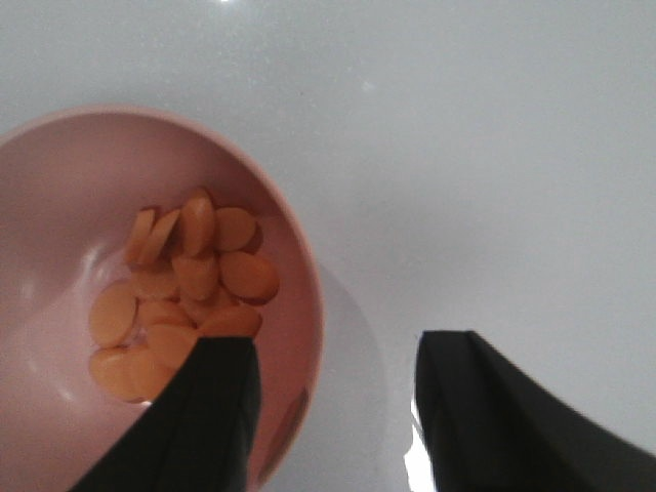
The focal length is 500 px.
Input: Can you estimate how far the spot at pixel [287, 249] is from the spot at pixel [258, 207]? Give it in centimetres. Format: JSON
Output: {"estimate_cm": 2.0}
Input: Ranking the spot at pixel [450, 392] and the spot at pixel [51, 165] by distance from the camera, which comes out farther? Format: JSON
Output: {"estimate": "spot at pixel [51, 165]"}
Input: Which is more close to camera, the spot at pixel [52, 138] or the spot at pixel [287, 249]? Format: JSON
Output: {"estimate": "spot at pixel [52, 138]"}
